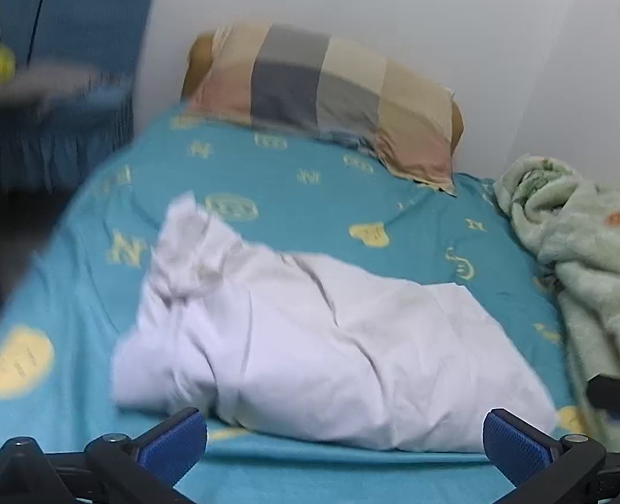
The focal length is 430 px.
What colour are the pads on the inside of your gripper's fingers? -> The pads on my gripper's fingers are blue.
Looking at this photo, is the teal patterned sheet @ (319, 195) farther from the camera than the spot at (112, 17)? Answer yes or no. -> no
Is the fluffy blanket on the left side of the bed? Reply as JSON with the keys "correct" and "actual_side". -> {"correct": false, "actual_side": "right"}
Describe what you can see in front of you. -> I see a bed with a patterned sheet, a bundled white cloth or pillow lying on it, a checked pillow at the head, and a fluffy pale green blanket on the right, with my gripper's fingers at the bottom.
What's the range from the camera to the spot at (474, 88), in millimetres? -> 1277
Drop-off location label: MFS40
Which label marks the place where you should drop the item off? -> The drop-off location is labelled MFS40.
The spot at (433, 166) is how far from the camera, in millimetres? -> 1092
